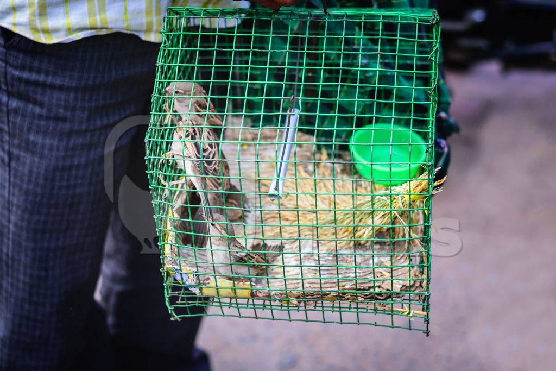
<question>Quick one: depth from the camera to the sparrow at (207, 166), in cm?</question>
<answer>The sparrow at (207, 166) sits about 87.8 centimeters away.</answer>
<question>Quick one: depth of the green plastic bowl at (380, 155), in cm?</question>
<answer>The green plastic bowl at (380, 155) sits about 98.7 centimeters away.</answer>
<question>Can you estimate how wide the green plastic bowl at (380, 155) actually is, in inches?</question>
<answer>3.4 inches</answer>
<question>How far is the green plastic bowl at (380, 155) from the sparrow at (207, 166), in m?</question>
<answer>Estimated: 0.221 meters.</answer>
